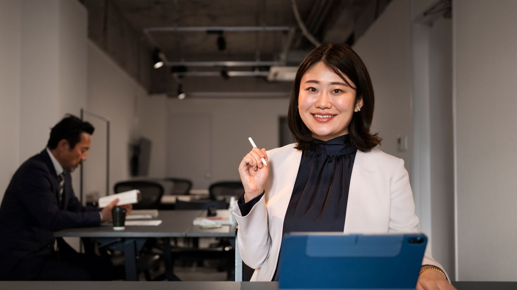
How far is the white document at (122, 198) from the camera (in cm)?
311.9
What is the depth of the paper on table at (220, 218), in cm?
334.4
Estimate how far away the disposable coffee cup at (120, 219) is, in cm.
287.3
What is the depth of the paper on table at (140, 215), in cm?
383.4
